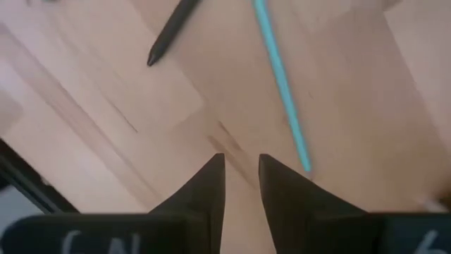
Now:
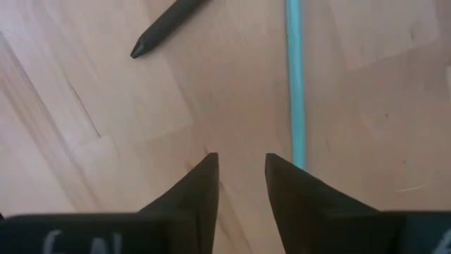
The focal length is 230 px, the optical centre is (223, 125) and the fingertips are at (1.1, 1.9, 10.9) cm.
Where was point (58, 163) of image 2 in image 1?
[109, 159]
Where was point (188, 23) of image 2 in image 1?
[184, 29]
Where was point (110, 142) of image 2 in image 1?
[145, 135]
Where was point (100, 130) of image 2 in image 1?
[136, 127]
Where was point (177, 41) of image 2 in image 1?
[179, 45]
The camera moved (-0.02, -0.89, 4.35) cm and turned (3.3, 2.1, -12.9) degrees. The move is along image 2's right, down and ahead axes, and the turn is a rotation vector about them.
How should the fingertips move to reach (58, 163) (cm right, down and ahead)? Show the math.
Same point in image 1: (109, 159)
Lens distortion: small
Without the rotation = (109, 159) rotated by (-3.3, -2.1, 12.9) degrees = (91, 145)
Shift in x = 91 - 58 = 33 px
Pixels from centre = 91 - 223 = -132 px
Depth = (focal length * move right - pixels from centre * move ahead) / shift = (230 * (-0.02) - (-132) * 4.35) / 33 = (-4.6 - (-574.2)) / 33 = 569.6 / 33 = 17.3 cm
Right of the camera ≈ -12.7 cm
Down from the camera ≈ 2.9 cm
Offset = (right, down, depth) - fingertips = (-12.7, 2.9, 17.3) - (1.1, 1.9, 10.9) = (-13.8, 1.0, 6.4) cm
If I closed now, would that point be between the fingertips? no
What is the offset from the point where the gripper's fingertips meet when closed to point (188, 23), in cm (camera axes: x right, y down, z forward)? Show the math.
Same point in image 1: (184, 29)
Lens distortion: small, but there's too little parallax to triangulate reliably
Depth ≈ 12.8 cm
Right of the camera = (x - centre x) * depth / focal length = (188 - 223) * 12.8 / 230 = -1.9 cm
Down from the camera = (y - centre y) * depth / focal length = (23 - 125) * 12.8 / 230 = -5.7 cm
Offset = (right, down, depth) - fingertips = (-1.9, -5.7, 12.8) - (1.1, 1.9, 10.9) = (-3.0, -7.6, 1.9) cm
If I closed now, would that point be between the fingertips? no
